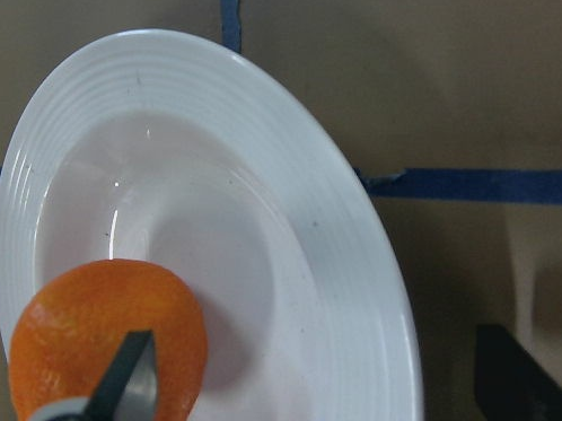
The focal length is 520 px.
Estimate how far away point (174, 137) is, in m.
0.203
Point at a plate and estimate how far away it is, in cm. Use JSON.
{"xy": [159, 150], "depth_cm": 21.3}
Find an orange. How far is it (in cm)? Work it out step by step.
Pixel: (71, 330)
Edges: (11, 340), (205, 340)
Span in pixels = 205 - 11 = 194 px
True span ~ 6.9 cm
Depth = focal length * true span / span in pixels = 520 * 6.9 / 194 = 18.5 cm
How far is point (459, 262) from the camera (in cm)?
16.5
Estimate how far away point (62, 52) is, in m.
0.282
